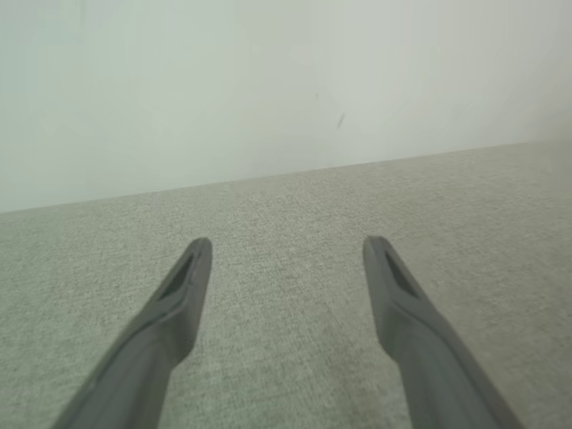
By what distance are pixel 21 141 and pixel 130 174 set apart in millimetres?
111

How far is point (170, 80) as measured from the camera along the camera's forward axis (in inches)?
16.04

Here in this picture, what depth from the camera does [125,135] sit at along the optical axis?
0.414m

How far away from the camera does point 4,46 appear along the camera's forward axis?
0.347 metres

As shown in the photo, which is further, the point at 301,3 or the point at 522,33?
the point at 522,33

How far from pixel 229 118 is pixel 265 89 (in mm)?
54

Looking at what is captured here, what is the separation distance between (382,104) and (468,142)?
0.170m

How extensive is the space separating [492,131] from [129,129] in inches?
20.51

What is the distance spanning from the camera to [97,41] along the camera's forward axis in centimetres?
37.1

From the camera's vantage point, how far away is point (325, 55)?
1.481ft

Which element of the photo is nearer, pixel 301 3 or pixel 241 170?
pixel 301 3

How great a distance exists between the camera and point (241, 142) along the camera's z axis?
0.460 meters

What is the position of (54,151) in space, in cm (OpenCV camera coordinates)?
(-24.8, -6.8, 39.6)

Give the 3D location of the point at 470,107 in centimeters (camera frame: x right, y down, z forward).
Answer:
(26.8, -15.6, 55.0)

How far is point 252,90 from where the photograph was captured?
0.440m

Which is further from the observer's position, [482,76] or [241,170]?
[482,76]

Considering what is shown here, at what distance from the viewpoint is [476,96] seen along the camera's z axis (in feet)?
1.792

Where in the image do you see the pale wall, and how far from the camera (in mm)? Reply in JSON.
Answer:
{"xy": [176, 62], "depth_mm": 402}
